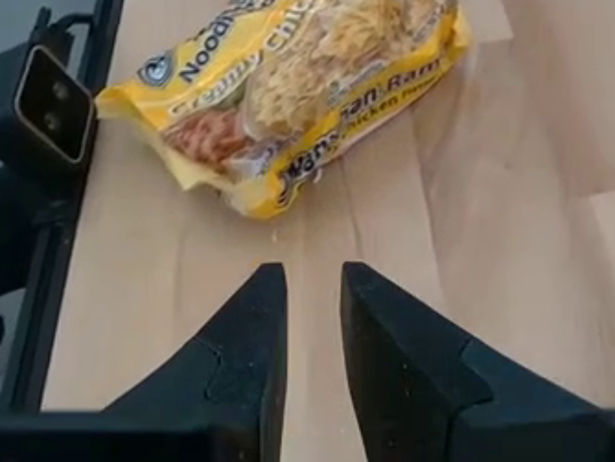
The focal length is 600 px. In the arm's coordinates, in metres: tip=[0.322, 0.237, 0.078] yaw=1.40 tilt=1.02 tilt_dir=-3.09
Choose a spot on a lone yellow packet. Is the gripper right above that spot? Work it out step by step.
Lone yellow packet: pixel (295, 67)
Going straight down, the gripper lands at: (401, 415)
Error right in the picture ≈ -0.018 m
Error up in the picture ≈ 0.114 m
Picture right, in the arm's axes = (cos(yaw), sin(yaw)) = (cos(1.40), sin(1.40)) = (0.170, 0.985)
Picture up, in the arm's axes = (-sin(yaw), cos(yaw)) = (-0.985, 0.170)
Move = error right * picture right + error up * picture up = -0.018 * (0.170, 0.985) + 0.114 * (-0.985, 0.170) = (-0.115, 0.002) m
Goal = tip + move = (0.322, 0.237) + (-0.115, 0.002) = (0.207, 0.239) m
Distance to move = sqrt((-0.115)^2 + 0.002^2) = 0.115 m
Lined up (within 0.02 m)? 0.115 >= 0.02, so no
